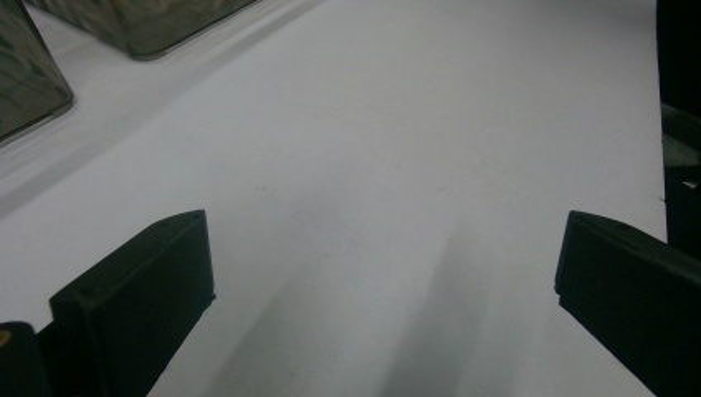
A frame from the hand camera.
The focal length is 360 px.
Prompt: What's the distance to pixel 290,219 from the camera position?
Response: ~14.2 centimeters

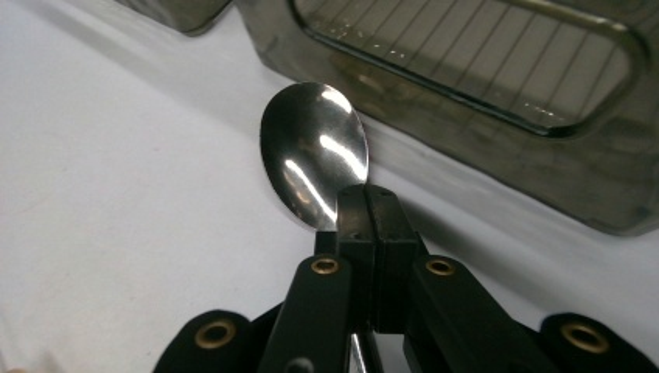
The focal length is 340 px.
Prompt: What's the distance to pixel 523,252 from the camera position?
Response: ~9.9 centimeters

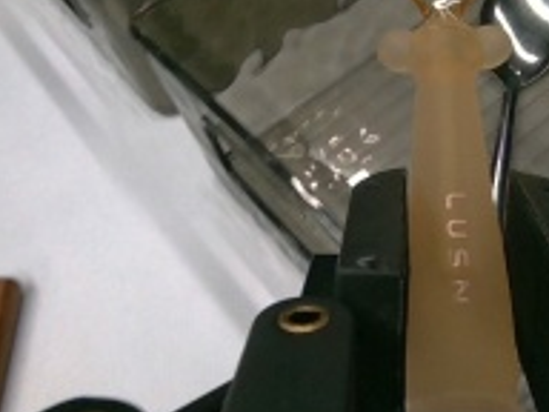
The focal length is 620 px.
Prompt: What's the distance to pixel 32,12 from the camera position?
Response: ~34.7 centimeters

